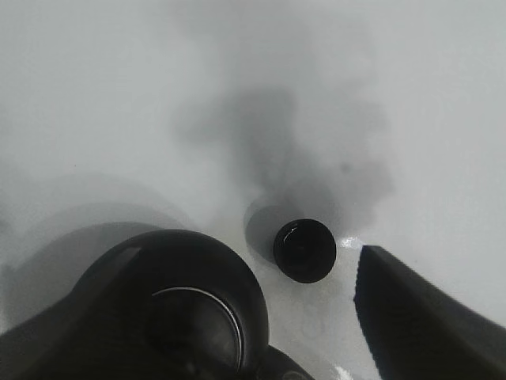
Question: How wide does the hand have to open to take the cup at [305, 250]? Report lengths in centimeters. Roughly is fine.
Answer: 6 cm

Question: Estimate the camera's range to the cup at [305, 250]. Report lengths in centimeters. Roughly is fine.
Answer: 35 cm

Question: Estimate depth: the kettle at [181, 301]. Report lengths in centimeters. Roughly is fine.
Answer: 24 cm

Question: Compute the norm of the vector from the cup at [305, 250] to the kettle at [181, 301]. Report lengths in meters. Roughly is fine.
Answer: 0.14 m

